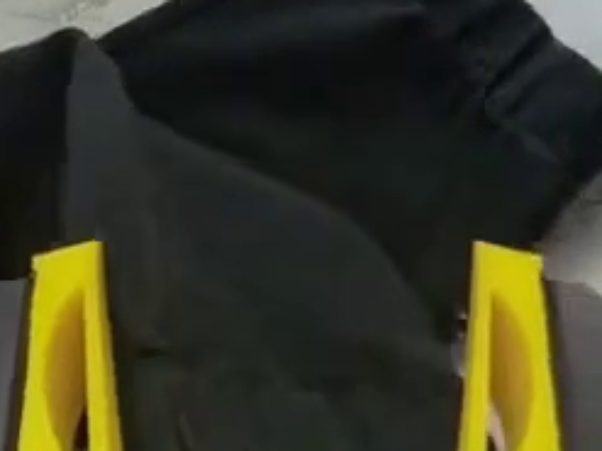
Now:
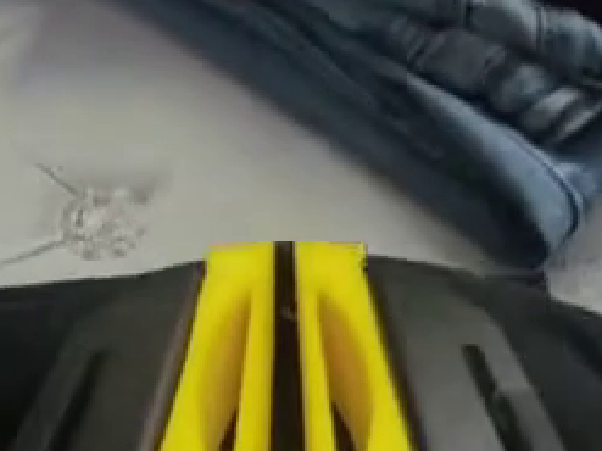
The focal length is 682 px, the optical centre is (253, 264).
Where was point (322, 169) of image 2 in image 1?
out of view
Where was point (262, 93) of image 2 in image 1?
out of view
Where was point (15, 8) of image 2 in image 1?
out of view
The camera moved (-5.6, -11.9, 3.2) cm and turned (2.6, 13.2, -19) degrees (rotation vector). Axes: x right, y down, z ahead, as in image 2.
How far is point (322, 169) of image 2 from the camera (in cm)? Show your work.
Match in image 1: out of view, so can't triangulate
Depth by eye ≈ 27.8 cm
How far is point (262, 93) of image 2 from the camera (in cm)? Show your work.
Match in image 1: out of view, so can't triangulate
Depth by eye ≈ 29.2 cm
